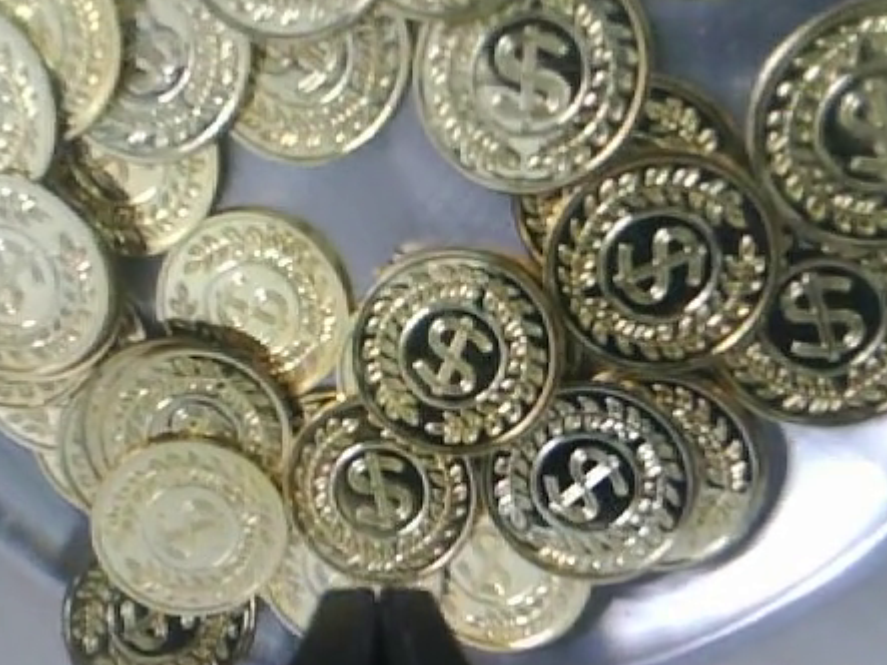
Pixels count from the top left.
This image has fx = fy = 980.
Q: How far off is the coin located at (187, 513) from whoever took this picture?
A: 16.6 centimeters.
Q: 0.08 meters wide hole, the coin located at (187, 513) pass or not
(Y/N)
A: Y.
